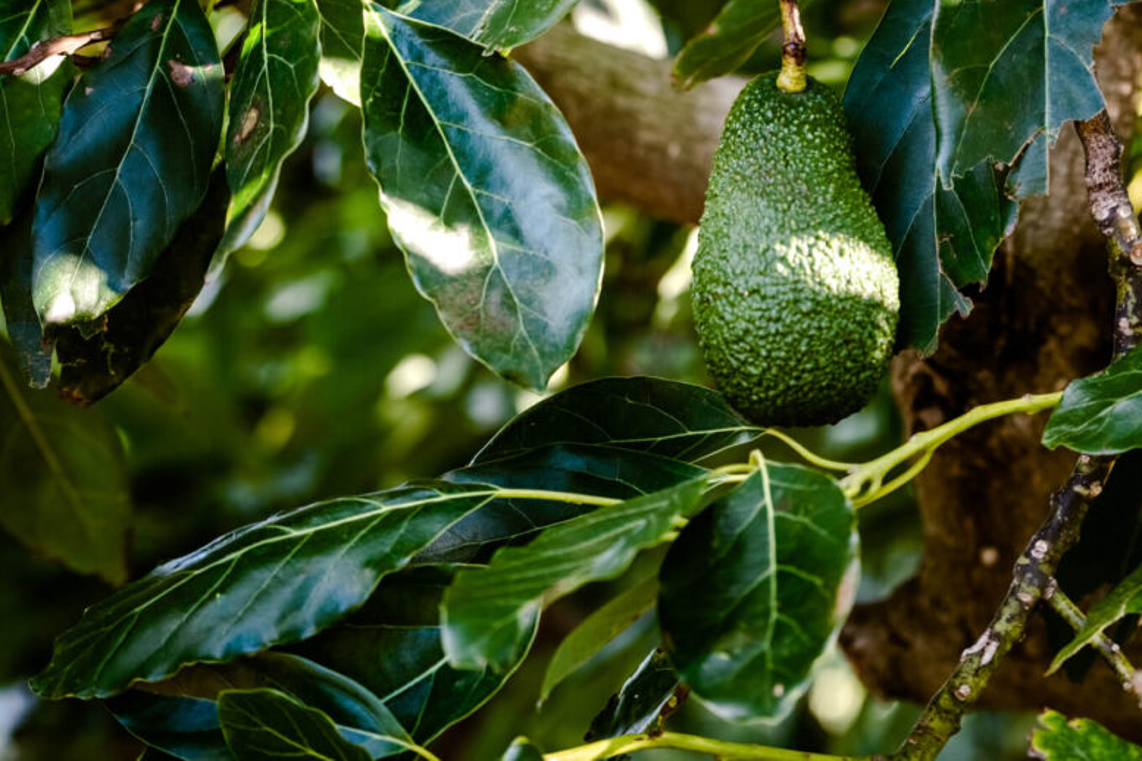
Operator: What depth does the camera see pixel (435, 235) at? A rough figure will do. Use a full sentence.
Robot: Along the camera's viewing axis, pixel (435, 235) is 24 inches out.
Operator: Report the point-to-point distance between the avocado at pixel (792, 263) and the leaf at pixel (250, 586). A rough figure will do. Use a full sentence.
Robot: The straight-line distance between the avocado at pixel (792, 263) and the leaf at pixel (250, 586) is 7 inches.
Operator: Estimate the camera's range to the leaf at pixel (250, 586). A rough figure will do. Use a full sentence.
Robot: The leaf at pixel (250, 586) is at a depth of 23 inches.
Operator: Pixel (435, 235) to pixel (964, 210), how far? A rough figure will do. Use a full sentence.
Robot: The distance of pixel (435, 235) from pixel (964, 210) is about 7 inches.
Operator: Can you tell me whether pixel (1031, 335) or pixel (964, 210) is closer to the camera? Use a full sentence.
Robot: Of pixel (1031, 335) and pixel (964, 210), the camera is closer to pixel (964, 210).
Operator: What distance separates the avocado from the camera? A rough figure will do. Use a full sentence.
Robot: Along the camera's viewing axis, the avocado is 22 inches out.
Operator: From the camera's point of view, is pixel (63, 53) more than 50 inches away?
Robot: No
